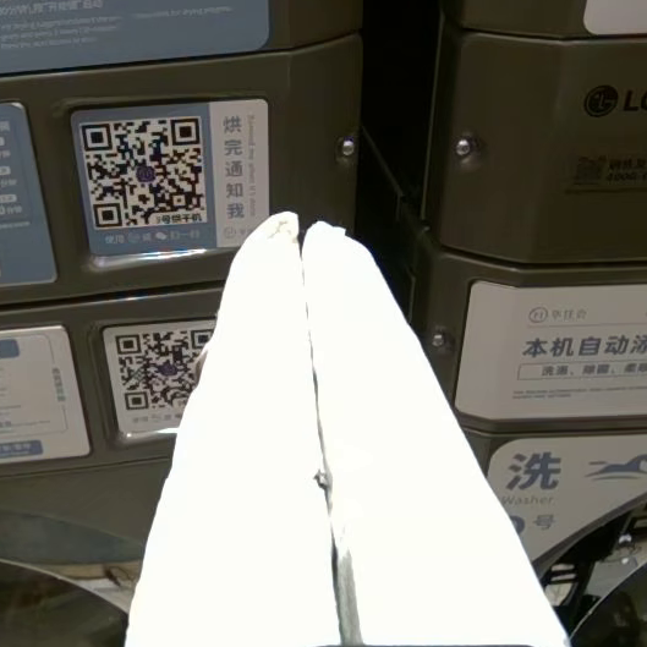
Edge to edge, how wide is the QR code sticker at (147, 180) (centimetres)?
6.1

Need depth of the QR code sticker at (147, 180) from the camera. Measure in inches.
16.8

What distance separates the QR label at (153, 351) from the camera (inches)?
19.4

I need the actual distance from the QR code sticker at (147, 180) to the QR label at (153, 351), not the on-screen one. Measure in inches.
4.5

